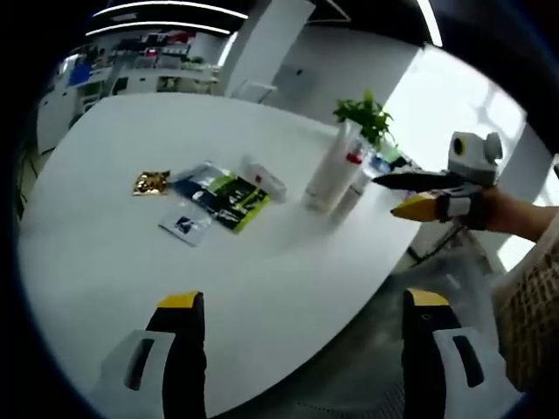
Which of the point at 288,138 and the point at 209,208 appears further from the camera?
the point at 288,138

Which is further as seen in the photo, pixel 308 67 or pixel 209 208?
pixel 308 67

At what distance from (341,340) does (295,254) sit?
0.140m

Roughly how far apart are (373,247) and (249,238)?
0.265m

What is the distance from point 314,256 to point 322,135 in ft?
3.103

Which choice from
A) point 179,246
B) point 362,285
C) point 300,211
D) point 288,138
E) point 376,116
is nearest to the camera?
point 179,246

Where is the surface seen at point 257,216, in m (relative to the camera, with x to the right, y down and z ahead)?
(-0.065, 0.004, 0.292)

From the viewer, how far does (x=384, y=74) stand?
1.827 meters

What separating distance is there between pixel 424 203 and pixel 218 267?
0.788 feet

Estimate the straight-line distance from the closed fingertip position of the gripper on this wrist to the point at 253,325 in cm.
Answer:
9.0

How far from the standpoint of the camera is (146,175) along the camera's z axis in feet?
0.770

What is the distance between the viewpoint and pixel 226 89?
203.2cm

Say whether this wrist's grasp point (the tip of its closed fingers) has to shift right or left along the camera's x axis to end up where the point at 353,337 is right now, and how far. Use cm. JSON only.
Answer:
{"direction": "right", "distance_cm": 7.7}

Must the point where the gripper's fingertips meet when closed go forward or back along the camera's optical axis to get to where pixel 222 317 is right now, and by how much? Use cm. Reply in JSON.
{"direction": "forward", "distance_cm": 3.3}

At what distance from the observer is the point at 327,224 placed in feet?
1.189

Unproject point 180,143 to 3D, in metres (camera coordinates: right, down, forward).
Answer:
(-0.274, -0.166, 0.346)

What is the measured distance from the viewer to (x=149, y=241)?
0.172m

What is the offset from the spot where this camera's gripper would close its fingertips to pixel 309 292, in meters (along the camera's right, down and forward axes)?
(0.018, 0.052, 0.104)

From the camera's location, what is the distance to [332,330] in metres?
0.196

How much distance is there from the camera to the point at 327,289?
243mm

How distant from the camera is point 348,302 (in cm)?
24.0

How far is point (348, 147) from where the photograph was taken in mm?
314

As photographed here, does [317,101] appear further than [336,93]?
Yes

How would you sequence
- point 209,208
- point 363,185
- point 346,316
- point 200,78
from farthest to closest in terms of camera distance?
point 200,78
point 363,185
point 209,208
point 346,316

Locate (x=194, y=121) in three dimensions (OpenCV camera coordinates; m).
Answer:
(-0.327, -0.294, 0.465)

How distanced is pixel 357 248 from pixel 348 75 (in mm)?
2874

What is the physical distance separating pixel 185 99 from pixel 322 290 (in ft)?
3.048
